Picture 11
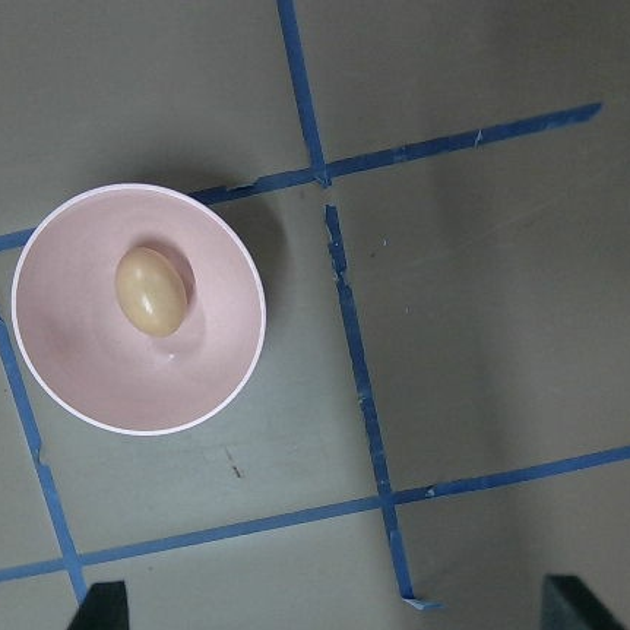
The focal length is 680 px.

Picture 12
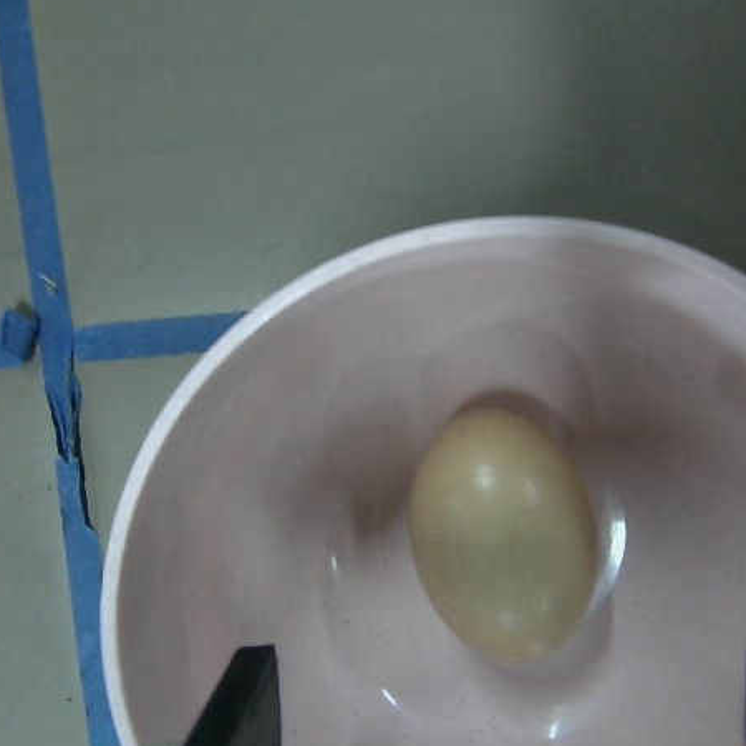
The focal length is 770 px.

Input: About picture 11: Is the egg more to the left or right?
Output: Left
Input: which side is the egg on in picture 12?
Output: Right
